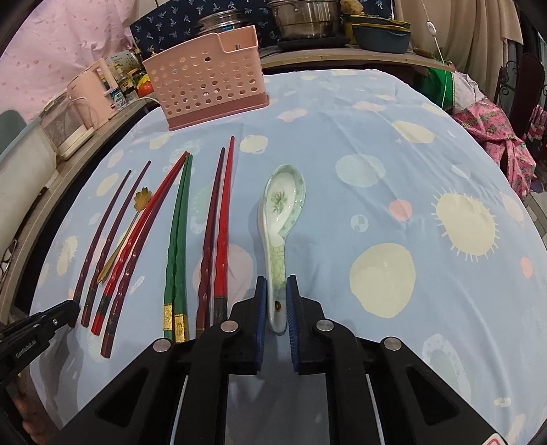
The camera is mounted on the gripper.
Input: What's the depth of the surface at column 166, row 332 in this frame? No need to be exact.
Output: Approximately 12 centimetres.
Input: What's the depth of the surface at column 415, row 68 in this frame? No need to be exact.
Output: Approximately 53 centimetres.
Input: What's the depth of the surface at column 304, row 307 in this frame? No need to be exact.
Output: Approximately 9 centimetres.
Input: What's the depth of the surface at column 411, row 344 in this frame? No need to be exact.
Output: Approximately 9 centimetres.
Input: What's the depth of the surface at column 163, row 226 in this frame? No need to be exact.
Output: Approximately 18 centimetres.
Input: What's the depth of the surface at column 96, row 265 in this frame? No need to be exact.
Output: Approximately 17 centimetres.
